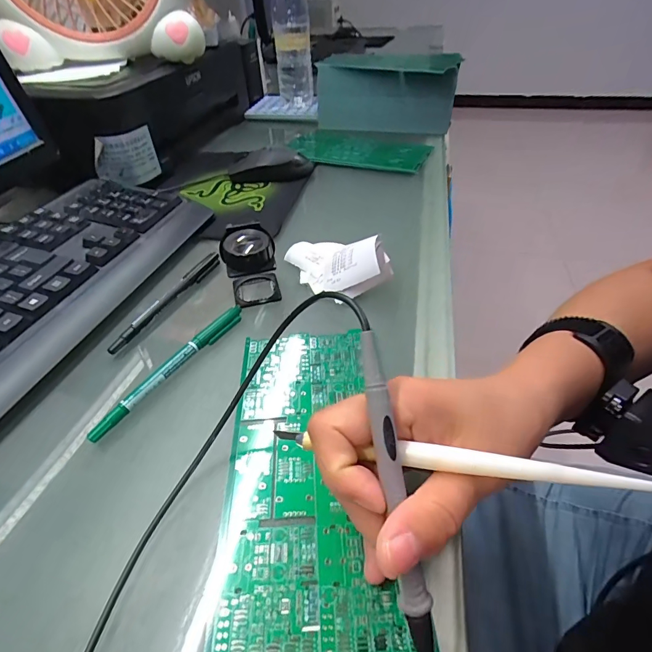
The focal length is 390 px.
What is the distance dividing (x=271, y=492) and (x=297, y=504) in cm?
1.7

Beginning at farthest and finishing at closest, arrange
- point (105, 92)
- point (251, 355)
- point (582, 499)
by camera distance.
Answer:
point (105, 92) → point (582, 499) → point (251, 355)

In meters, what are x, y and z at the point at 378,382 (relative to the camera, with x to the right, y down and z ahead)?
(0.021, 0.023, 0.161)

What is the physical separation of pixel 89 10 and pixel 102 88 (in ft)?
0.38

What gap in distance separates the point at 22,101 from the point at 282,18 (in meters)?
0.48

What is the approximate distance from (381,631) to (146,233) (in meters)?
0.39

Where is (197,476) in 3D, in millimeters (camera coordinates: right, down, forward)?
(-76, 89, 231)

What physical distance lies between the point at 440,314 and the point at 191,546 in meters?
0.25

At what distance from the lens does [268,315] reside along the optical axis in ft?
1.10

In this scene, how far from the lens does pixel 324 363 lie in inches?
11.41

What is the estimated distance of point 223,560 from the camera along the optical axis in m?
0.19

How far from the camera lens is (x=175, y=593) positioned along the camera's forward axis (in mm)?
186

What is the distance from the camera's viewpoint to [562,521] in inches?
15.85

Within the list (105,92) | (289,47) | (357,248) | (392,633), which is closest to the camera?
(392,633)

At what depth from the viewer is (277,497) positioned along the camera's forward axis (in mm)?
216

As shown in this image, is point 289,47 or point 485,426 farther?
point 289,47

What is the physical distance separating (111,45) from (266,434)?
1.871ft

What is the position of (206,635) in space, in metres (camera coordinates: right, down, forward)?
(-0.053, 0.136, 0.172)

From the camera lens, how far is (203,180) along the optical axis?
540 millimetres

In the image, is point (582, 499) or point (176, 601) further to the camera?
point (582, 499)

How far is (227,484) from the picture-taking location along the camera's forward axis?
0.22 m

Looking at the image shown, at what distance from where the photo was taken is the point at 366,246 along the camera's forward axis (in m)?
0.33

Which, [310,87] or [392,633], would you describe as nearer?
[392,633]
